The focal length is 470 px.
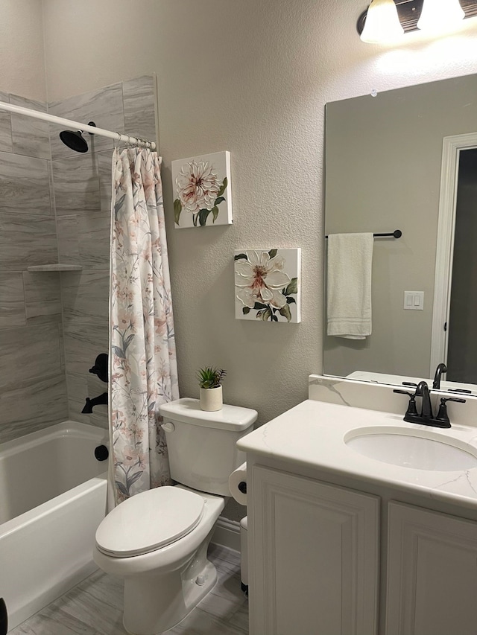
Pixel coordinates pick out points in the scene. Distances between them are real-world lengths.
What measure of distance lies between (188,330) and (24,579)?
121cm

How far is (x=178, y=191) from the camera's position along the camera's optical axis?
2184 mm

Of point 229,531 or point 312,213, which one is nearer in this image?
point 312,213

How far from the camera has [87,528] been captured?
2111mm

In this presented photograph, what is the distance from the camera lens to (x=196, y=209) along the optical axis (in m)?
2.13

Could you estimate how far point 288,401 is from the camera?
78.8 inches

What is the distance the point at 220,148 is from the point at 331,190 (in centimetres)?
57

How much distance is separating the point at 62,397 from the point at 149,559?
1.44m

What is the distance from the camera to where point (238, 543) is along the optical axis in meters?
2.23

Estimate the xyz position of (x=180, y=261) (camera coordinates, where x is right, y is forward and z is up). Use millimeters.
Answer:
(-275, 2246, 266)

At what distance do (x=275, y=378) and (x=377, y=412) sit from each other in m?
0.46

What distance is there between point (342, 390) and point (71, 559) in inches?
53.8

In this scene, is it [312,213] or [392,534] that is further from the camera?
[312,213]

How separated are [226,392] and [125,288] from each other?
0.66m

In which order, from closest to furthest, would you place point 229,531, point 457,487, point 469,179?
point 457,487 < point 469,179 < point 229,531

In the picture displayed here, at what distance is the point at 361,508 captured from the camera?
4.19 feet

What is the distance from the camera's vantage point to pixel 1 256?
2449mm

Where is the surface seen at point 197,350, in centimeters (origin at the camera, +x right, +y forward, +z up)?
(-19, 225, -16)

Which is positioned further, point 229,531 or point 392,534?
point 229,531

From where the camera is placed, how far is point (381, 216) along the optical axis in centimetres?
169

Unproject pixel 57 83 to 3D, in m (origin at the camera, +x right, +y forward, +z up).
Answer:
(-1.00, 2.59, 1.29)

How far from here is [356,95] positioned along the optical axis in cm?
170

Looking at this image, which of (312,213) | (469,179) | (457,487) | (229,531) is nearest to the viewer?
(457,487)
